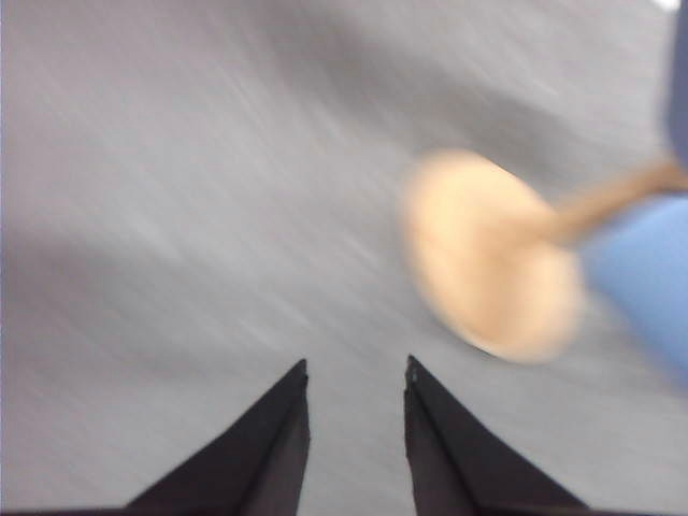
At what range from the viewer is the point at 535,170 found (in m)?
0.444

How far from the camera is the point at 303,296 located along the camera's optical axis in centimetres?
28.9

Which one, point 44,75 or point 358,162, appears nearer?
point 44,75

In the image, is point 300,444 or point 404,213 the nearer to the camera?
point 300,444

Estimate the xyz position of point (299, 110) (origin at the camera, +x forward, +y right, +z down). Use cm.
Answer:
(33.0, -4.0, -9.9)

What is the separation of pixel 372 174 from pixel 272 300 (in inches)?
4.82

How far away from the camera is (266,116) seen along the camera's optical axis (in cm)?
31.5

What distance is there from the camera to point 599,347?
404 millimetres

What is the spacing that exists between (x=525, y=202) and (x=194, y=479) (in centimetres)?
37.0

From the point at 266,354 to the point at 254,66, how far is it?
0.617 ft

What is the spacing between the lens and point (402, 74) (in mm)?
394

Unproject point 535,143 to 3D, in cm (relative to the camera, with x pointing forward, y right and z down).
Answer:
(45.8, 16.6, -10.6)

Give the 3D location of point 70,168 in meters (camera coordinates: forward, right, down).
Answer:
(0.247, -0.144, -0.045)

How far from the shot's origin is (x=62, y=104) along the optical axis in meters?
0.254

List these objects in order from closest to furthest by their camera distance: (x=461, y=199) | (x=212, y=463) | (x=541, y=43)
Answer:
(x=212, y=463) < (x=461, y=199) < (x=541, y=43)

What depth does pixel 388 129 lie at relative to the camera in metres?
0.367

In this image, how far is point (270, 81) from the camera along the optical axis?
1.069 feet

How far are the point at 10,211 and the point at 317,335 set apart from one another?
0.164 m

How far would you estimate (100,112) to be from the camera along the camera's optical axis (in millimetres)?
263

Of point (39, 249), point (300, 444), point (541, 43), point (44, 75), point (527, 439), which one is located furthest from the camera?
point (541, 43)

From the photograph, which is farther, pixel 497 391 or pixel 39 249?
pixel 497 391

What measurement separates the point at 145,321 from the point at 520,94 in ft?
1.294

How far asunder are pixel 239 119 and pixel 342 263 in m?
0.110
